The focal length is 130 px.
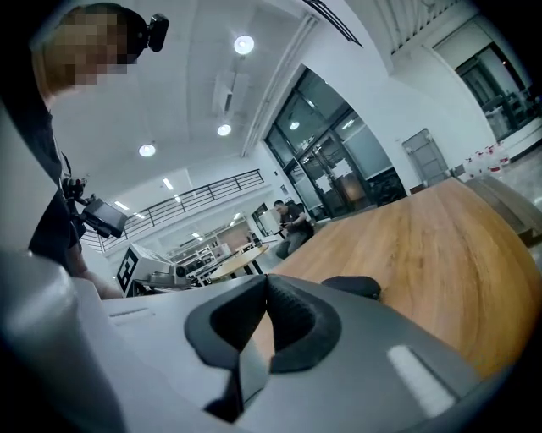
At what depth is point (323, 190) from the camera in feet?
13.14

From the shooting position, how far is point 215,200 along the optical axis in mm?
4628

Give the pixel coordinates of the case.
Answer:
[351,287]

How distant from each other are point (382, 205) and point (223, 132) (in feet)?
17.24

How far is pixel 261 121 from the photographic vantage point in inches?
167.38

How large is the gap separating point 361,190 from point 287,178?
278.1 centimetres

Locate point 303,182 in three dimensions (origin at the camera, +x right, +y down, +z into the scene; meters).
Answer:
(1.266, -1.105, 4.542)

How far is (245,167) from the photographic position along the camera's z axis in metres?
5.77

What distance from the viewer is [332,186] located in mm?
3661

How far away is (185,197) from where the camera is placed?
15.010 feet

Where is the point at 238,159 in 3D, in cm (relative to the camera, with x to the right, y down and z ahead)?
(-146.8, -254.4, 580.7)

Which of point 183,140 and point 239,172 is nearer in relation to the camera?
point 183,140

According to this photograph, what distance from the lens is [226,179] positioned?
5160 mm

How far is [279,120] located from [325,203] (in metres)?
3.50

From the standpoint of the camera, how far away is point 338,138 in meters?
2.91

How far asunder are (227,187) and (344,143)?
172.79 inches

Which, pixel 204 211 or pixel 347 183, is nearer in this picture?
pixel 347 183

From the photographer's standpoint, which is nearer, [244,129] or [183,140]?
[183,140]
